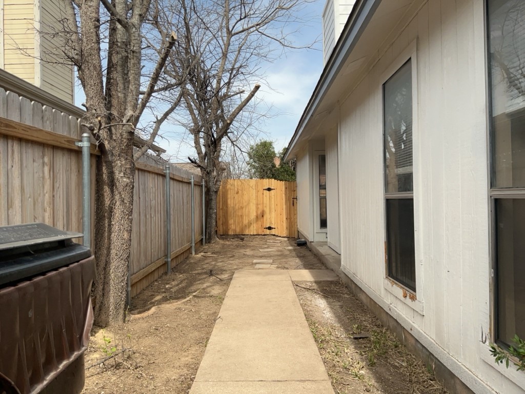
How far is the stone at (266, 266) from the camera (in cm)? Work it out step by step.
Edge pixels: (254, 266), (276, 266)
Physical size ≈ 38.2 cm
Size in pixels = 276 - 254 = 22 px
Focal length ≈ 410 px
Depth = focal length · physical size / size in pixels = 410 · 38.2 / 22 = 711.9 cm
